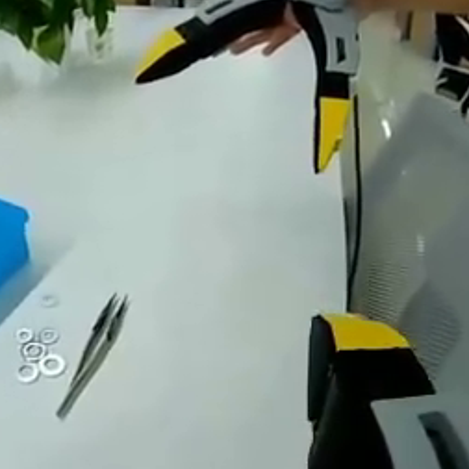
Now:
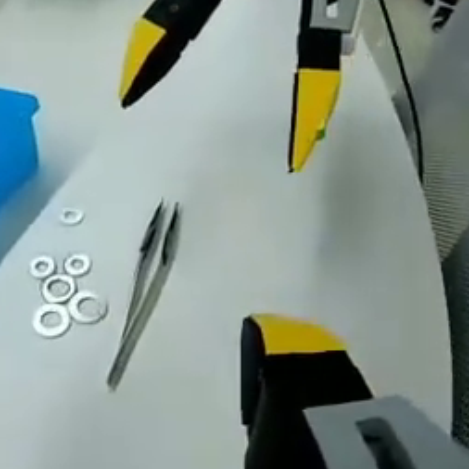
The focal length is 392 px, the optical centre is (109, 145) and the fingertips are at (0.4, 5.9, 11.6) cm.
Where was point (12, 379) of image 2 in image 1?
out of view
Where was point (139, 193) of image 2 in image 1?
[103, 283]
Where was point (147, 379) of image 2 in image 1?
[85, 416]
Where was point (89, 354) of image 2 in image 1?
[49, 398]
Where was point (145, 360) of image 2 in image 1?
[89, 404]
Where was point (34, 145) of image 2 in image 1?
[25, 245]
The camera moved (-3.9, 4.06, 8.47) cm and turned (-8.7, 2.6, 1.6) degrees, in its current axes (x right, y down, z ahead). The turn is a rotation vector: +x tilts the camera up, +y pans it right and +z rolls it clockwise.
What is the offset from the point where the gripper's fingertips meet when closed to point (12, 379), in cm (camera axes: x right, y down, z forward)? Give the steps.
In image 1: out of view, so can't triangulate
Estimated depth ≈ 15.4 cm
Right of the camera ≈ -4.5 cm
Down from the camera ≈ 10.8 cm
Offset = (right, down, depth) − fingertips = (-4.5, 10.8, 15.4) − (0.4, 5.9, 11.6) = (-4.9, 4.9, 3.8) cm
Between the fingers? no
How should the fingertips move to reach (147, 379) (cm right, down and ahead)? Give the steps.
In image 1: (85, 416)
Lens distortion: too large to triangulate
Estimated depth ≈ 15.4 cm
Right of the camera ≈ 1.7 cm
Down from the camera ≈ 10.6 cm
Offset = (right, down, depth) − fingertips = (1.7, 10.6, 15.4) − (0.4, 5.9, 11.6) = (1.3, 4.7, 3.8) cm
Between the fingers? no
